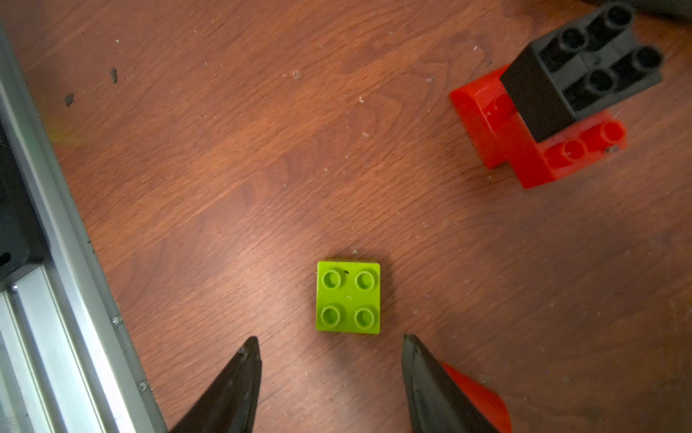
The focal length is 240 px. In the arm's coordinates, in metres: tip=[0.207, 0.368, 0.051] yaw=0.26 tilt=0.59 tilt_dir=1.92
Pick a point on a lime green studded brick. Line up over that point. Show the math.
Lime green studded brick: pixel (349, 297)
Going straight down, the gripper lands at: (338, 330)
Gap right in the image ≈ 0.006 m
Gap up in the image ≈ 0.015 m
Image right, in the arm's axes = (cos(yaw), sin(yaw)) = (cos(0.26), sin(0.26)) = (0.966, 0.257)
Image up, in the arm's axes = (-sin(yaw), cos(yaw)) = (-0.257, 0.966)
Move = gap right · image right + gap up · image up = 0.006 · (0.966, 0.257) + 0.015 · (-0.257, 0.966) = (0.002, 0.016) m
Target = tip + move = (0.207, 0.368) + (0.002, 0.016) = (0.209, 0.384) m
Distance to move = √(0.002² + 0.016²) = 0.016 m
Lined up before moving (within 0.02 m)? 0.016 < 0.02, so yes
